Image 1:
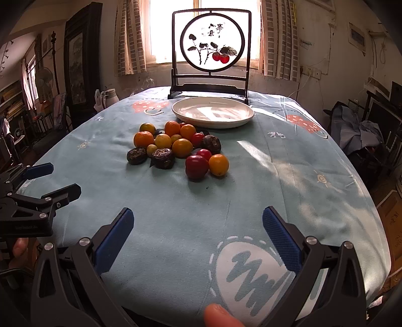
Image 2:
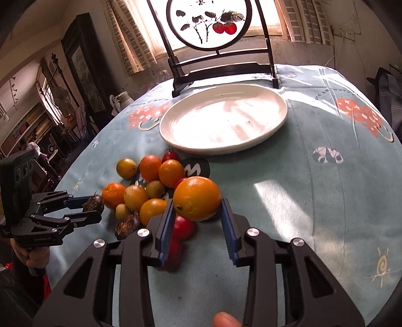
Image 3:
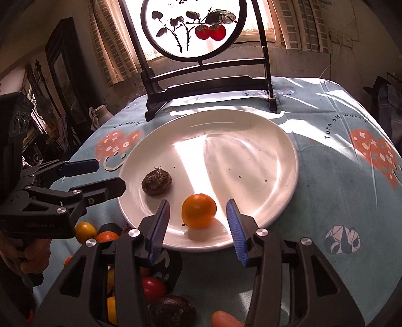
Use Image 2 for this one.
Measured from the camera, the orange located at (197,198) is 10 cm away.
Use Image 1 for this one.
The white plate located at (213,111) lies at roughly 50 cm from the camera.
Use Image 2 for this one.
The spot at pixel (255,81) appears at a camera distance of 42 cm.
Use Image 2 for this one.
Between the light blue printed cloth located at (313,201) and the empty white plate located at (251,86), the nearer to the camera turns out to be the light blue printed cloth.
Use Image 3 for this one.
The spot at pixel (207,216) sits 14 cm from the camera.
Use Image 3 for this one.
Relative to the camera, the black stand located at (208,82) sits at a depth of 38 cm.
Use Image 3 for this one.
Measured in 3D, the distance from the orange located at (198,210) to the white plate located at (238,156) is 12 cm.
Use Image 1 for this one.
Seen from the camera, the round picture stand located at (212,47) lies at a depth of 54 cm.
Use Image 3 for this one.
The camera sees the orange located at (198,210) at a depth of 14 cm.
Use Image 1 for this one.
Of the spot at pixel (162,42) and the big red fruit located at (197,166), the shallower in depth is the big red fruit located at (197,166).
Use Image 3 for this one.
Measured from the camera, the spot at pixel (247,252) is 7 cm away.
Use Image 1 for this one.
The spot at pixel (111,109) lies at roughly 55 cm from the camera.
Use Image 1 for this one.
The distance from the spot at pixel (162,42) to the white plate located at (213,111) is 120 cm.
